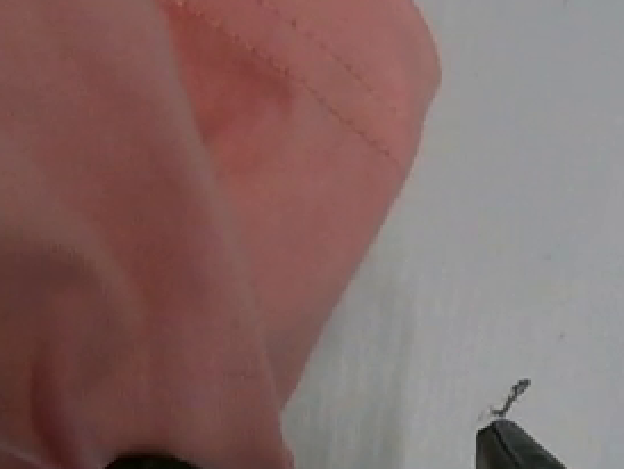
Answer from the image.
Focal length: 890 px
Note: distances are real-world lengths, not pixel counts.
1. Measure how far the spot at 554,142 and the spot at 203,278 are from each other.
9.2 cm
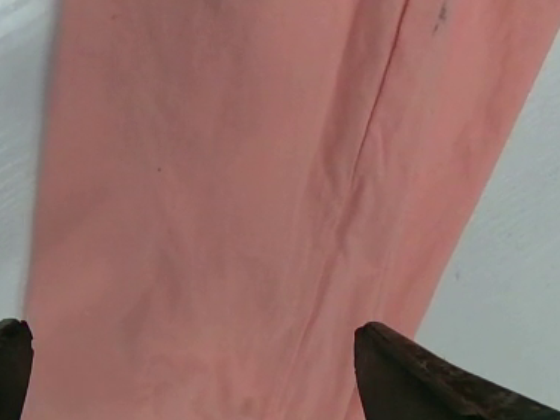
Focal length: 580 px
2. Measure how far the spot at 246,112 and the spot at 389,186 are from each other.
7.5 cm
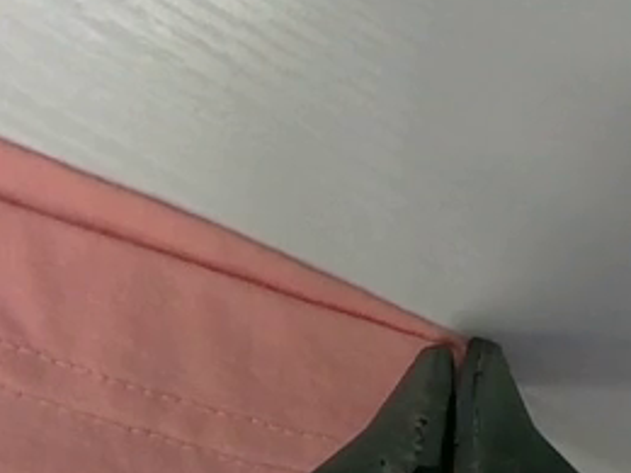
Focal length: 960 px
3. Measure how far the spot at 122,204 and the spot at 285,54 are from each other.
3.6 cm
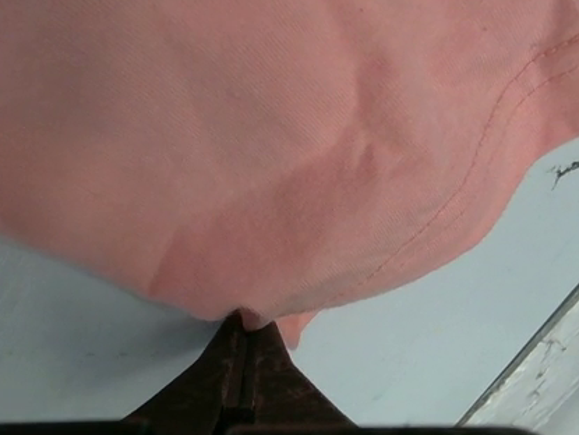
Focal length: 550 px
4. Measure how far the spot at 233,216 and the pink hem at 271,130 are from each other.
2.1 cm
